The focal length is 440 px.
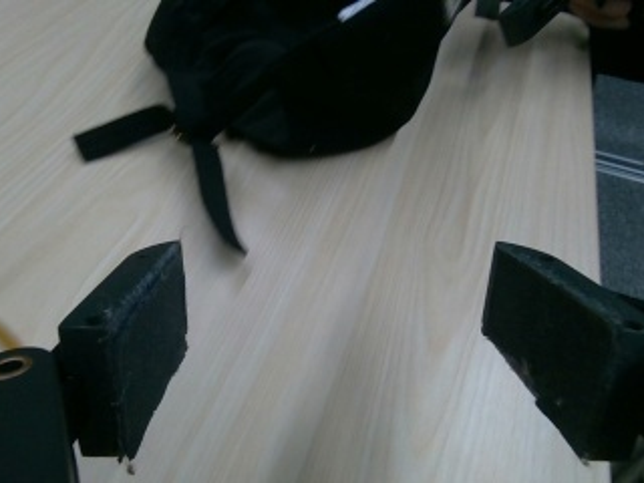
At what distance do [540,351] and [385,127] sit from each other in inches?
7.79

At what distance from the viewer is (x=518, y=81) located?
12.65 inches

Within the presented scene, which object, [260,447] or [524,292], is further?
[260,447]

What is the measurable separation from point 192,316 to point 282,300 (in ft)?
0.135

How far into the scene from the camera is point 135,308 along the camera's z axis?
0.234 ft

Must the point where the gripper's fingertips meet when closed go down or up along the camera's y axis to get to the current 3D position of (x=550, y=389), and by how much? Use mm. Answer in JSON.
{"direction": "down", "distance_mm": 20}

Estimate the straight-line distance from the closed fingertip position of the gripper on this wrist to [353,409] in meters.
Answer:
0.084

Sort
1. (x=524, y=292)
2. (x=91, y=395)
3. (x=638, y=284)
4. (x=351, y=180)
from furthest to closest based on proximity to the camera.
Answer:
(x=638, y=284)
(x=351, y=180)
(x=524, y=292)
(x=91, y=395)

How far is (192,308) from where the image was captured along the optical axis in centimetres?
19.5

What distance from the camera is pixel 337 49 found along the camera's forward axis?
194 mm

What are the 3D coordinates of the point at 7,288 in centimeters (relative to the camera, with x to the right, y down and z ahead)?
(-14.7, 2.2, 19.4)

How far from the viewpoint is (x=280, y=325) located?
0.632 ft

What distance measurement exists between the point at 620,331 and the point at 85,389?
0.082 m

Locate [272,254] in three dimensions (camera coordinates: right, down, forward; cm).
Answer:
(-2.5, 0.6, 21.5)

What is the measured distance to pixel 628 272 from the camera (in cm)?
107.0

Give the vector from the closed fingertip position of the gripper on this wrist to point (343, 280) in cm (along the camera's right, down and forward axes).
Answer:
(0.6, 1.1, 9.5)

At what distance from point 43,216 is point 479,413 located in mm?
228

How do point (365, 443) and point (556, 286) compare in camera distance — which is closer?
point (556, 286)

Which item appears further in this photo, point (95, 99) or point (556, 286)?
point (95, 99)

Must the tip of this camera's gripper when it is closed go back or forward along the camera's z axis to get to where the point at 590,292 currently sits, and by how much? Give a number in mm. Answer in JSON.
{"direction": "back", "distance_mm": 37}

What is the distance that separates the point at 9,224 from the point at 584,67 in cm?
39.9

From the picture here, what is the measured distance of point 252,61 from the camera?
0.926 ft

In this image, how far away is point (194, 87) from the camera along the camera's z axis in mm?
242

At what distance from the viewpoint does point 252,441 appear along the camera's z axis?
0.163m

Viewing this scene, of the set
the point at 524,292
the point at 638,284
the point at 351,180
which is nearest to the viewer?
the point at 524,292

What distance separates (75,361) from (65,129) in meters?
0.249

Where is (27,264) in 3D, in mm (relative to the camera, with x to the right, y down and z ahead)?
(-143, 11, 203)
